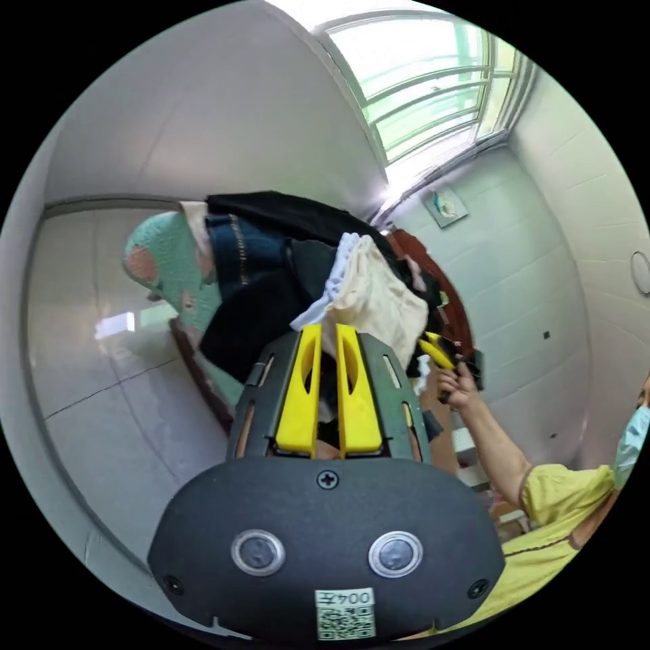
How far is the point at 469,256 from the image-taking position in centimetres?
176.5

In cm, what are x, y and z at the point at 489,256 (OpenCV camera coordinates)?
(187.1, -85.7, 163.1)

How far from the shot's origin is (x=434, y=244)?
1.937 m

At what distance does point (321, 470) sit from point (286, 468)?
0.035 ft

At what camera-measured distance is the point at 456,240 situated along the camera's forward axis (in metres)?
1.789

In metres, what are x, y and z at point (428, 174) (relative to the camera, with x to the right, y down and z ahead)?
(1.095, -1.706, 1.489)

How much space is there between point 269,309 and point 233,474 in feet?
0.705

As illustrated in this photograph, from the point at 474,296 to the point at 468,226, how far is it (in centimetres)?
84.1

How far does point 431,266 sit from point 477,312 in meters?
0.816

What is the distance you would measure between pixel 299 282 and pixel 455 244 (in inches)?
93.53

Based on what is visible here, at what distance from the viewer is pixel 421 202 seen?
1.821 m

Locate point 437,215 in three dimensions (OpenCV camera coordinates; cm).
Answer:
(130.2, -136.7, 180.1)

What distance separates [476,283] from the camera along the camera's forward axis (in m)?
1.824

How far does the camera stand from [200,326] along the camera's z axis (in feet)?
0.977

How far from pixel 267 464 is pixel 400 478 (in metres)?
0.041

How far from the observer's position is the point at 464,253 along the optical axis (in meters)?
1.791

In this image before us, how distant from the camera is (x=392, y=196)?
1845mm

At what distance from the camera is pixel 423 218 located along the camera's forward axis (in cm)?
188.6
